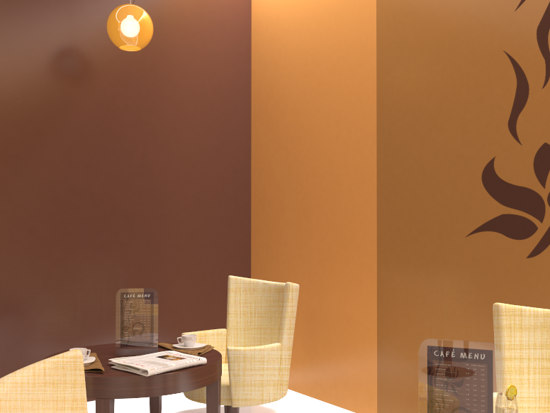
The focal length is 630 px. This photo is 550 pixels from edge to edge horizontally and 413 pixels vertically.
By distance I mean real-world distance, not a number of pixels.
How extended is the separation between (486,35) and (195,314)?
2953mm

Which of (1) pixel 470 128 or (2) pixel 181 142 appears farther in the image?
(2) pixel 181 142

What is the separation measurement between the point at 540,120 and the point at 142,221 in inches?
113

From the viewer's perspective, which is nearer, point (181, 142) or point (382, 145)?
point (382, 145)

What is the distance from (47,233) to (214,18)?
2196 millimetres

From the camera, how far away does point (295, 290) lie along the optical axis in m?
3.59

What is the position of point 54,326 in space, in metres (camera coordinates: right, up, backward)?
(-1.52, -0.82, -4.30)

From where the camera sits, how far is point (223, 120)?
518cm

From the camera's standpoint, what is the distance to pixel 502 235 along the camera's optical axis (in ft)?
10.7

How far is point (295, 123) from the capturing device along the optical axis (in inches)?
189

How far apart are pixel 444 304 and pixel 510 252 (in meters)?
0.53

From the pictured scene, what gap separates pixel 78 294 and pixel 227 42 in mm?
2354

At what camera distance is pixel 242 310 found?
406 cm

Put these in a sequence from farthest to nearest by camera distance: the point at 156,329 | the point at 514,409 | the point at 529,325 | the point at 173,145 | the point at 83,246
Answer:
the point at 173,145
the point at 83,246
the point at 156,329
the point at 529,325
the point at 514,409

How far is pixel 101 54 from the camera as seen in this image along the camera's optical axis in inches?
181

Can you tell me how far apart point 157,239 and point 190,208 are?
372 mm

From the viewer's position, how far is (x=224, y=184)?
16.9ft

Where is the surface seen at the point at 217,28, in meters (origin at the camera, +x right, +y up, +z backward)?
(-0.47, 1.46, -5.18)

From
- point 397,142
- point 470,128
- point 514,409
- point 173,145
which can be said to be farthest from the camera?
point 173,145

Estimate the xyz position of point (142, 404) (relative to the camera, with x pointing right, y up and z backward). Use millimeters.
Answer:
(-1008, -1498, -4729)

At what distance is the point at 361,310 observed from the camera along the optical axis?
413 centimetres

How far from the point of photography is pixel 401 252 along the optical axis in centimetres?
385
